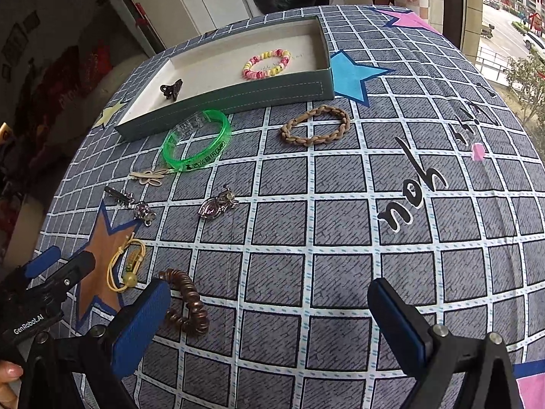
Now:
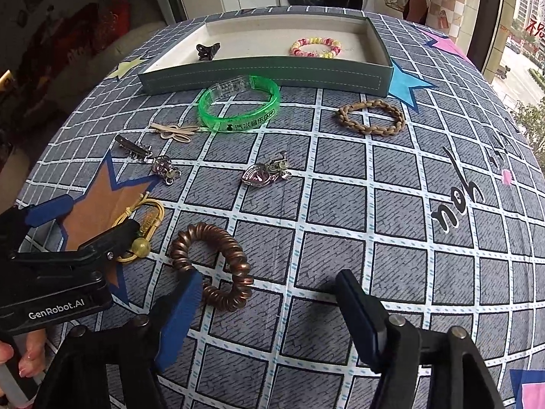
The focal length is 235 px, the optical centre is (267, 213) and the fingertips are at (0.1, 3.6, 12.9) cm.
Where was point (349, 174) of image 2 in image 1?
[291, 192]
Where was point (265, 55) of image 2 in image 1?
[215, 88]
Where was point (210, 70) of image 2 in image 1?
[172, 112]
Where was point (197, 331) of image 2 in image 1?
[177, 343]
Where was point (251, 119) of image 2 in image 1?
[204, 156]
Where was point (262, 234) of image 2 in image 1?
[217, 259]
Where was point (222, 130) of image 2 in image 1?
[184, 170]
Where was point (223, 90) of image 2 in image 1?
[184, 130]
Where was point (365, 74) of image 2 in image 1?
[305, 83]
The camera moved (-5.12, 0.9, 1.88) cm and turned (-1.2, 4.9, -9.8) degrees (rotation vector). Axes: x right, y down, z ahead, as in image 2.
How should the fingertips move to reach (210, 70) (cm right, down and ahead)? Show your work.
In image 1: (172, 112)
Lens distortion: too large to triangulate
Depth by eye ~ 20.7 cm
Right of the camera ~ -6.0 cm
Down from the camera ~ -15.0 cm
Offset = (right, down, depth) - fingertips = (-6.0, -15.0, 20.7) - (0.1, 3.6, 12.9) = (-6.1, -18.6, 7.8) cm
Between the fingers? no
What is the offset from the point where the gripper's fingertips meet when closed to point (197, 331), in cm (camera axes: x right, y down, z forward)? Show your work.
In image 1: (177, 343)
Lens distortion: too large to triangulate
Depth by eye ~ 11.9 cm
Right of the camera ~ -4.1 cm
Down from the camera ~ 6.8 cm
Offset = (right, down, depth) - fingertips = (-4.1, 6.8, 11.9) - (0.1, 3.6, 12.9) = (-4.2, 3.2, -1.0) cm
Between the fingers? no
